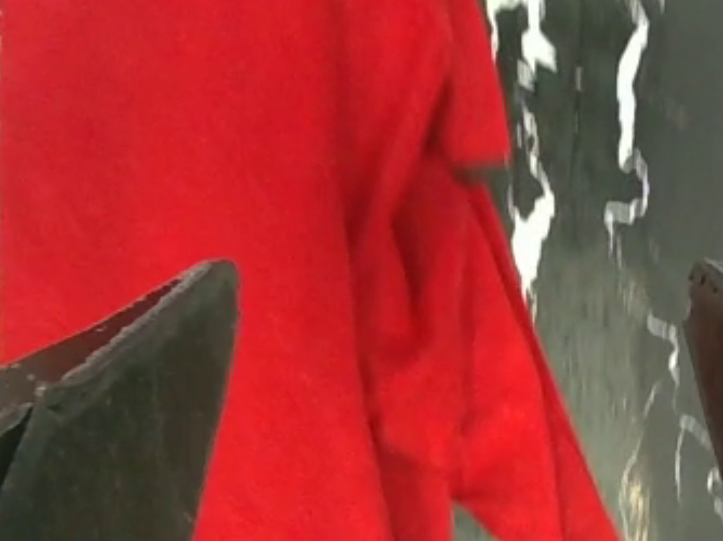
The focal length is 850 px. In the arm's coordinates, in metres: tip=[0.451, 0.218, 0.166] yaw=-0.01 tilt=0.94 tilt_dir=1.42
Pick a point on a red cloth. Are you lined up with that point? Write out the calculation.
Red cloth: at (245, 61)
Going straight down, the gripper lands at: (389, 255)
Error right in the picture ≈ -0.047 m
Error up in the picture ≈ 0.063 m
Picture right, in the arm's axes = (cos(yaw), sin(yaw)) = (cos(-0.01), sin(-0.01)) = (1.000, -0.010)
Picture up, in the arm's axes = (-sin(yaw), cos(yaw)) = (0.010, 1.000)
Move = error right · picture right + error up · picture up = -0.047 · (1.000, -0.010) + 0.063 · (0.010, 1.000) = (-0.046, 0.063) m
Goal = tip + move = (0.451, 0.218) + (-0.046, 0.063) = (0.405, 0.281) m
Distance to move = √((-0.046)² + 0.063²) = 0.078 m
Lined up (within 0.02 m)? 0.078 ≥ 0.02, so no
